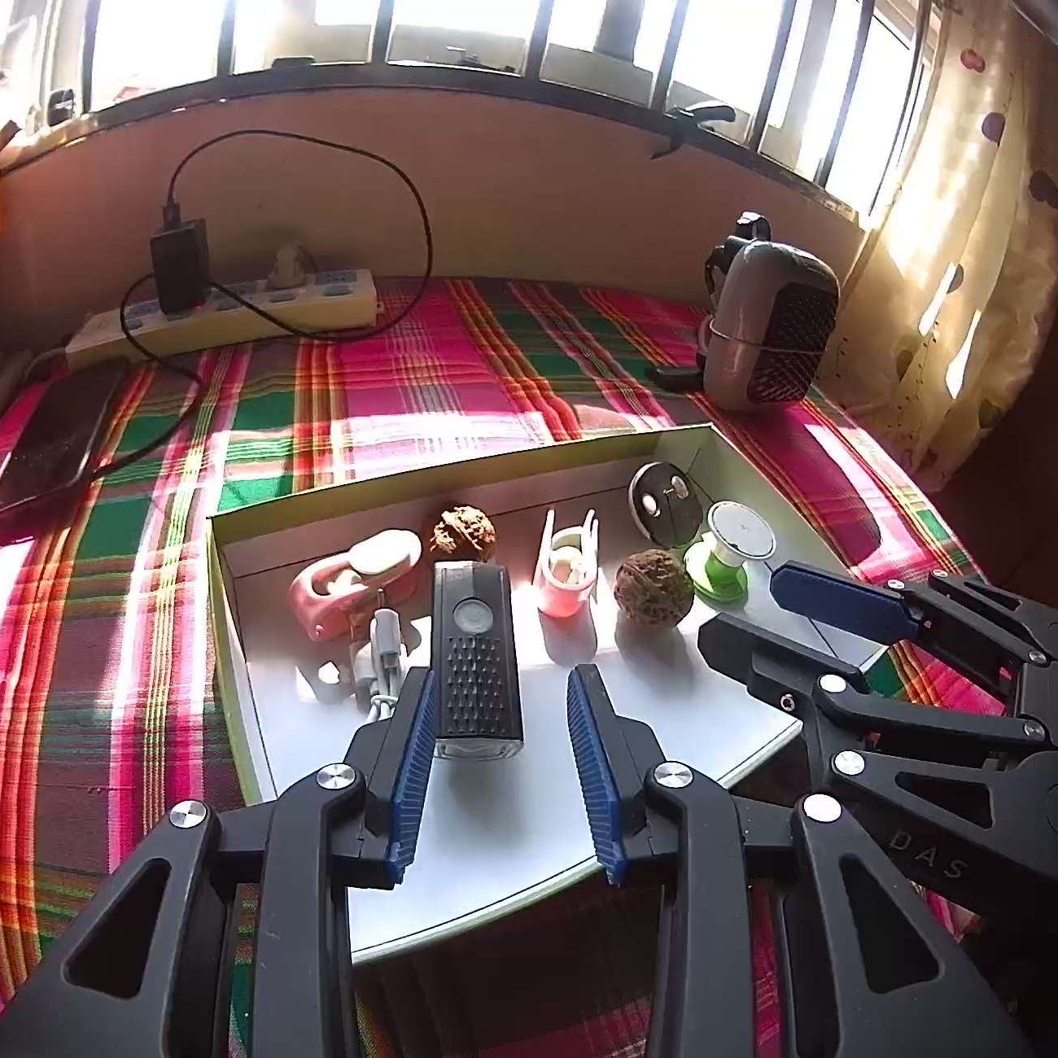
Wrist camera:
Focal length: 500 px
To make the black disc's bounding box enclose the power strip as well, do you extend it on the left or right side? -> left
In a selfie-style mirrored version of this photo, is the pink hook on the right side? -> yes
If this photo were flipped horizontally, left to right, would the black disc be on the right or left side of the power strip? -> left
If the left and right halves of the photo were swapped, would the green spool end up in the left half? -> yes
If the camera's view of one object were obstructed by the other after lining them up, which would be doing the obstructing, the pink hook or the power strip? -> the pink hook
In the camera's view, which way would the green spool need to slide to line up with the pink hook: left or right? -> left
